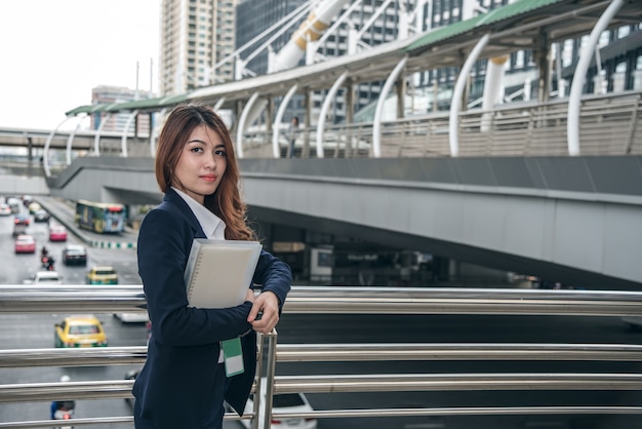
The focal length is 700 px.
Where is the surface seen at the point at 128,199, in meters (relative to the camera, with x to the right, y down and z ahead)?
(-10.58, -0.82, 38.34)

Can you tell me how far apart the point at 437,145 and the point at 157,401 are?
40.5ft

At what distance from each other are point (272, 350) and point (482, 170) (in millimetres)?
9499

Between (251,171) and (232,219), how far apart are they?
63.8ft

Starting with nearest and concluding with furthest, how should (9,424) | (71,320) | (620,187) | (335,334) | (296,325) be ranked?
(9,424), (620,187), (71,320), (335,334), (296,325)

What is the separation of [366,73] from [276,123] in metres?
3.00

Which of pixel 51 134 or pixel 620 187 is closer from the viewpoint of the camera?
pixel 620 187

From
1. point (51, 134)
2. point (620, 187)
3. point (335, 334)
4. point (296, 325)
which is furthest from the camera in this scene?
point (51, 134)

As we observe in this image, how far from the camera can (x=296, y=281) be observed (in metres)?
36.9

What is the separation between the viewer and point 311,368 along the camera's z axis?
54.4 feet

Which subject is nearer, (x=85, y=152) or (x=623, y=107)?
(x=623, y=107)

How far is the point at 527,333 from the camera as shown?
2145 cm

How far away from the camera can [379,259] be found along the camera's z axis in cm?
4144

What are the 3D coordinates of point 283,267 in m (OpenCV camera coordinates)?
(-0.13, 0.19, 2.44)

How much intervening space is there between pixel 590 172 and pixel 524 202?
1.54 meters

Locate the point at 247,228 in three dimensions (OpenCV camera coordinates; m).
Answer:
(-0.25, 0.05, 2.40)

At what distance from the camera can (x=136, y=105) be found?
3794cm

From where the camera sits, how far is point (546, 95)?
48.6 ft

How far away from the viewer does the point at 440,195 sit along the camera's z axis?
12914mm

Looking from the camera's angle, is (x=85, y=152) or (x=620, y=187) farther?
(x=85, y=152)

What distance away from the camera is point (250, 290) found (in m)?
2.19

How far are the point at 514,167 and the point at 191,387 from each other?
30.9 ft

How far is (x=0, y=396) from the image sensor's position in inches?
99.0
